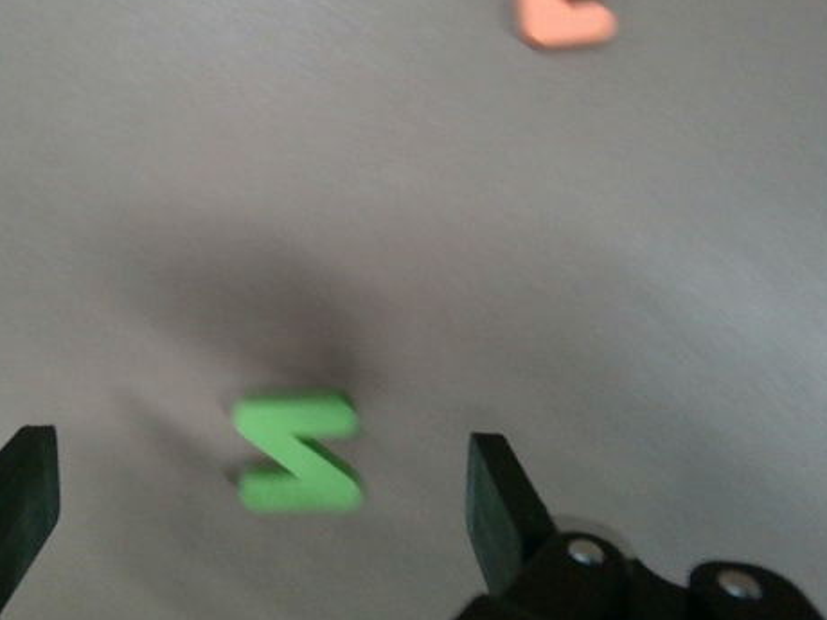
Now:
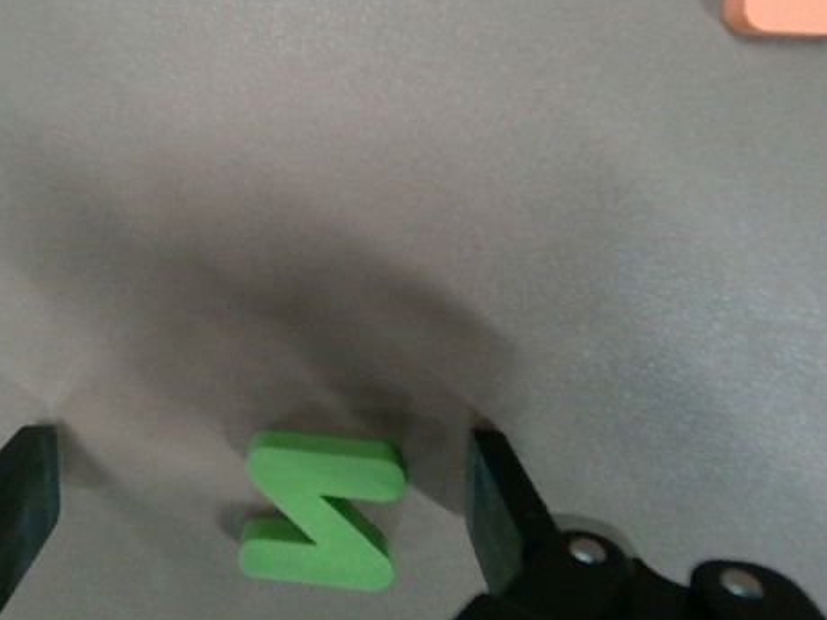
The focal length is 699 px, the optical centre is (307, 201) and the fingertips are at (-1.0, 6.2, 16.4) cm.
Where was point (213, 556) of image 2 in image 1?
[212, 491]
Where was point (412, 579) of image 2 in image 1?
[377, 498]
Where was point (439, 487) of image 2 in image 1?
[386, 422]
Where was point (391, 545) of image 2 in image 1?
[356, 472]
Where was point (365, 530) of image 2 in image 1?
[335, 462]
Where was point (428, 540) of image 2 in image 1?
[384, 463]
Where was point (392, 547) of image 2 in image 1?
[358, 473]
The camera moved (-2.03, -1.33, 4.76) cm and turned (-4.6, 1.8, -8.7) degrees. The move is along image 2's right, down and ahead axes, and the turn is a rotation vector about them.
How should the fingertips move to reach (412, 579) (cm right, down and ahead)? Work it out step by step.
In image 1: (377, 498)
Lens distortion: small
Without the rotation = (377, 498) rotated by (4.6, -1.8, 8.7) degrees = (313, 439)
Disparity in y = 439 - 579 = -140 px
Pixels from centre = 439 - 201 = 238 px
Depth = (focal length * move down - pixels from centre * move ahead) / disparity = (699 * (-1.33) - 238 * 4.76) / (-140) = (-929.67 - 1132.88) / (-140) = -2062.55 / (-140) = 14.7 cm
Right of the camera = (x - centre x) * depth / focal length = (412 - 307) * 14.7 / 699 = 2.2 cm
Down from the camera = (y - centre y) * depth / focal length = (579 - 201) * 14.7 / 699 = 7.9 cm
Offset = (right, down, depth) - fingertips = (2.2, 7.9, 14.7) - (-1.0, 6.2, 16.4) = (3.2, 1.7, -1.7) cm
Would the fingertips close on that exact spot? maybe
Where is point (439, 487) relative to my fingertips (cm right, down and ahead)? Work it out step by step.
In image 1: (386, 422)
Lens distortion: small
Without the rotation = (386, 422) rotated by (4.6, -1.8, 8.7) degrees = (333, 369)
Disparity in y = 369 - 487 = -118 px
Pixels from centre = 369 - 201 = 168 px
Depth = (focal length * move down - pixels from centre * move ahead) / disparity = (699 * (-1.33) - 168 * 4.76) / (-118) = (-929.67 - 799.68) / (-118) = -1729.35 / (-118) = 14.7 cm
Right of the camera = (x - centre x) * depth / focal length = (439 - 307) * 14.7 / 699 = 2.8 cm
Down from the camera = (y - centre y) * depth / focal length = (487 - 201) * 14.7 / 699 = 6.0 cm
Offset = (right, down, depth) - fingertips = (2.8, 6.0, 14.7) - (-1.0, 6.2, 16.4) = (3.8, -0.2, -1.7) cm
Would the fingertips close on that exact spot? maybe
